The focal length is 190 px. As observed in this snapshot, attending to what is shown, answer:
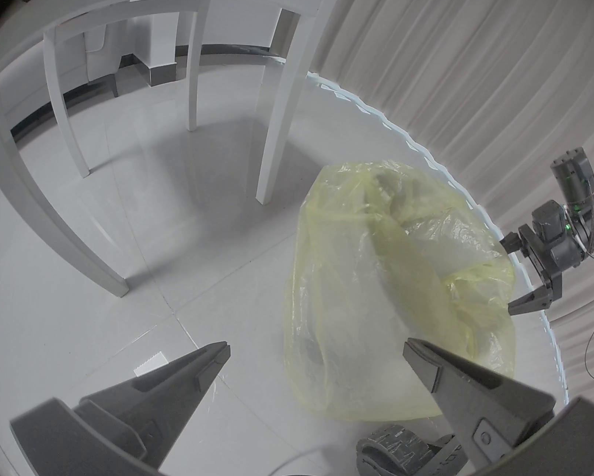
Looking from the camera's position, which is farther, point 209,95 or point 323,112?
point 323,112

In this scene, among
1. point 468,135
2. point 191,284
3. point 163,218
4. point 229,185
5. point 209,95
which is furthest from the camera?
point 468,135

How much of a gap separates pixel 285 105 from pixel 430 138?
1.272 metres

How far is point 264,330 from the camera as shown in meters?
0.291

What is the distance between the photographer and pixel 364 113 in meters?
1.140

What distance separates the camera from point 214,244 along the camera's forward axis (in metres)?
0.350

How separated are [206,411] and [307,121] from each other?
37.39 inches

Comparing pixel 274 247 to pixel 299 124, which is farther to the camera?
pixel 299 124

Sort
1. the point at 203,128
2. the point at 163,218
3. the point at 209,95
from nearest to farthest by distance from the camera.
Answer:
the point at 163,218
the point at 203,128
the point at 209,95

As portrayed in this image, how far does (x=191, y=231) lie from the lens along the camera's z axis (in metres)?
0.350

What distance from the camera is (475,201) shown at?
940 mm

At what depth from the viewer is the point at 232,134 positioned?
0.554 metres

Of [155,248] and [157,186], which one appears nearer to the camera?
[155,248]

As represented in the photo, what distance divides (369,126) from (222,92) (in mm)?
812

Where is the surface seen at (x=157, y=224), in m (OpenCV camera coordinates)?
(-0.279, -0.030, 0.336)

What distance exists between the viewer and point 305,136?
667 millimetres

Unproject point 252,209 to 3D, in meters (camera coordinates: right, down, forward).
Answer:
(-0.099, -0.063, 0.417)

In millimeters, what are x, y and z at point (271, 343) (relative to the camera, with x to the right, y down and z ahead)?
(-44, 170, 282)

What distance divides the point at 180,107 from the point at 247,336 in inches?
31.83

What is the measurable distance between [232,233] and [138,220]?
20.3 centimetres

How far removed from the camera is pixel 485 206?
90.8 cm

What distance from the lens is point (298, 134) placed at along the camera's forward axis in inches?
26.15

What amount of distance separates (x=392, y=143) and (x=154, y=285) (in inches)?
48.17
